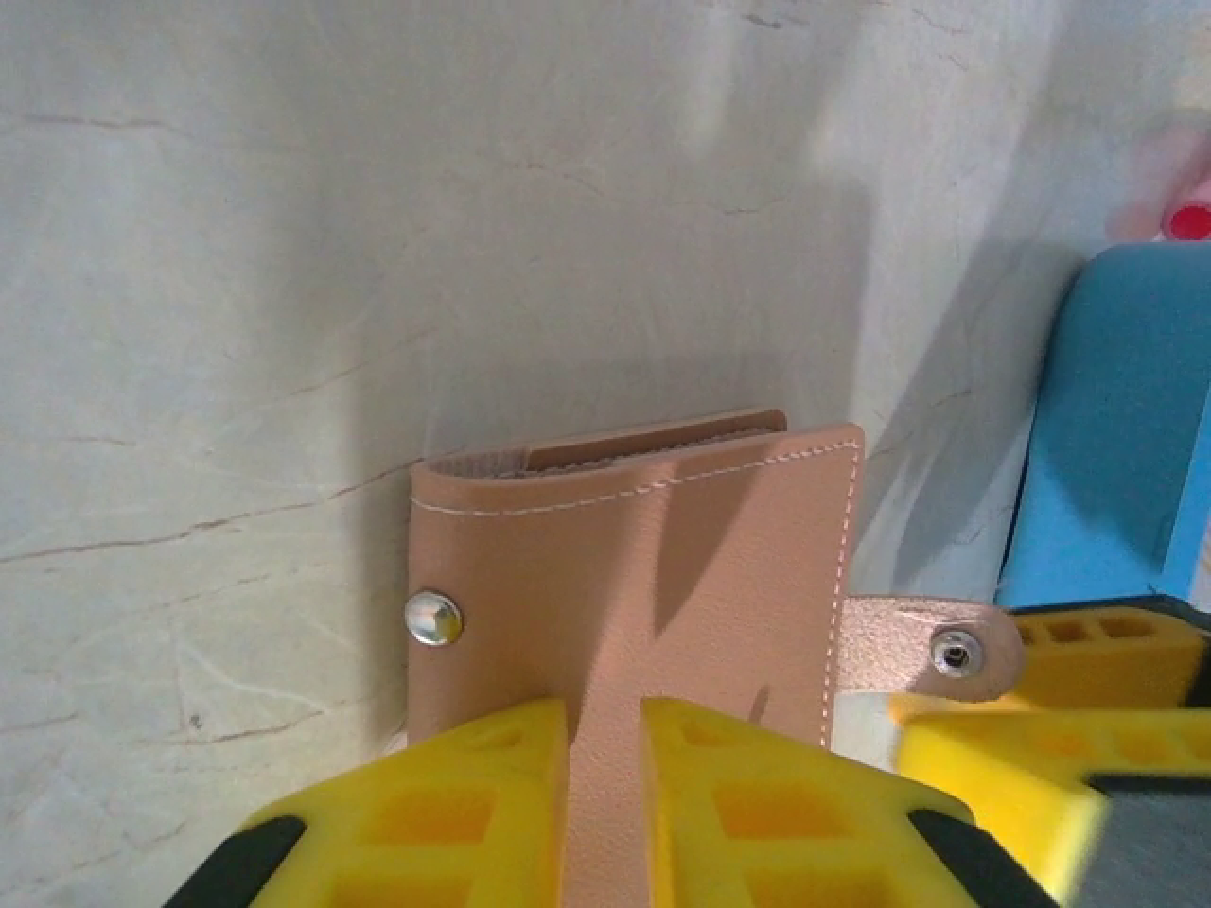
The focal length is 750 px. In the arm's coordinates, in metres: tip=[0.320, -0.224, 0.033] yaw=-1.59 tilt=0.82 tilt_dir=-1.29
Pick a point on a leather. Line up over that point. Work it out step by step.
Leather: at (634, 568)
Where the gripper would land: (595, 734)
Offset right in the picture ≈ 0.006 m
Offset up in the picture ≈ 0.021 m
Picture right, in the arm's axes = (cos(yaw), sin(yaw)) = (cos(-1.59), sin(-1.59)) = (-0.019, -1.000)
Picture up, in the arm's axes = (-sin(yaw), cos(yaw)) = (1.000, -0.019)
Move = offset right × picture right + offset up × picture up = 0.006 × (-0.019, -1.000) + 0.021 × (1.000, -0.019) = (0.021, -0.006) m
Goal = tip + move = (0.320, -0.224) + (0.021, -0.006) = (0.341, -0.230) m
Distance to move = √(0.021² + (-0.006)²) = 0.022 m
Lined up before the move (within 0.02 m)? 0.022 ≥ 0.02, so no
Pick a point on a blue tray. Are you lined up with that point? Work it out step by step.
Blue tray: at (1117, 436)
Where the gripper would land: (595, 734)
Offset right in the picture ≈ 0.210 m
Offset up in the picture ≈ 0.007 m
Picture right, in the arm's axes = (cos(yaw), sin(yaw)) = (cos(-1.59), sin(-1.59)) = (-0.019, -1.000)
Picture up, in the arm's axes = (-sin(yaw), cos(yaw)) = (1.000, -0.019)
Move = offset right × picture right + offset up × picture up = 0.210 × (-0.019, -1.000) + 0.007 × (1.000, -0.019) = (0.003, -0.210) m
Goal = tip + move = (0.320, -0.224) + (0.003, -0.210) = (0.323, -0.434) m
Distance to move = √(0.003² + (-0.210)²) = 0.210 m
Lined up (within 0.02 m)? 0.210 ≥ 0.02, so no
